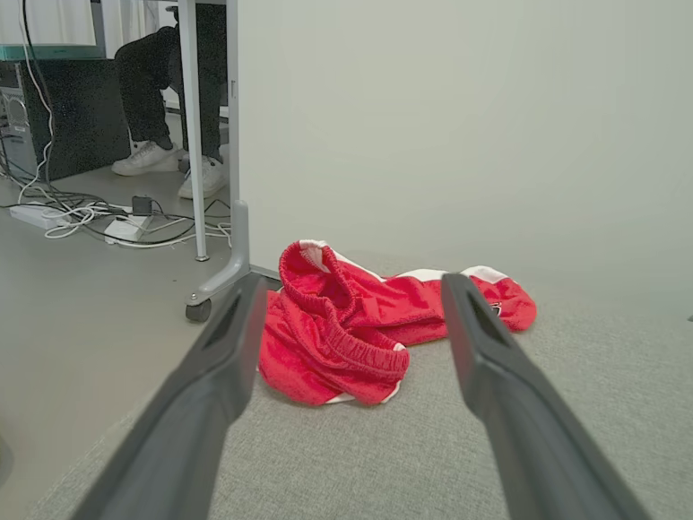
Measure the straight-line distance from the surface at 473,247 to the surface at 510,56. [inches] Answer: ~13.8 in.
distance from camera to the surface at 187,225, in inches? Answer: ~62.5 in.
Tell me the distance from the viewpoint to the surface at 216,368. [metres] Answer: ~0.078 m.
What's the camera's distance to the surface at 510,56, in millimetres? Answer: ~717 mm.
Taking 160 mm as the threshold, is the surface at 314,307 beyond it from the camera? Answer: Yes.
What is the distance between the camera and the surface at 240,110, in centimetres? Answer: ~96.3 cm.
